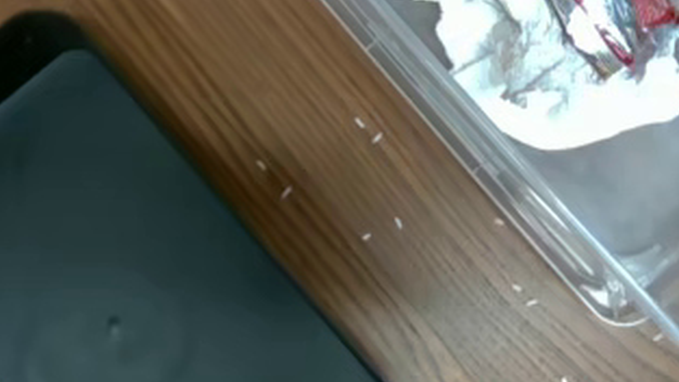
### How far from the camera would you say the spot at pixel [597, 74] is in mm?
Around 329 millimetres

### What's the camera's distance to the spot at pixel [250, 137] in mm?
Around 378 millimetres

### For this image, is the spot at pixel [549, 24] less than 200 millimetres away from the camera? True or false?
False

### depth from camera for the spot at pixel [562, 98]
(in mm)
Around 336 millimetres

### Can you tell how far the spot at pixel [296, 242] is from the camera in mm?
Around 375 millimetres

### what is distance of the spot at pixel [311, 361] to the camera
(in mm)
Around 369 millimetres

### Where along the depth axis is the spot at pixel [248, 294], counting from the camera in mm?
Around 372 millimetres

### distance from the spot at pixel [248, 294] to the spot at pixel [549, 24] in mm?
Around 202 millimetres

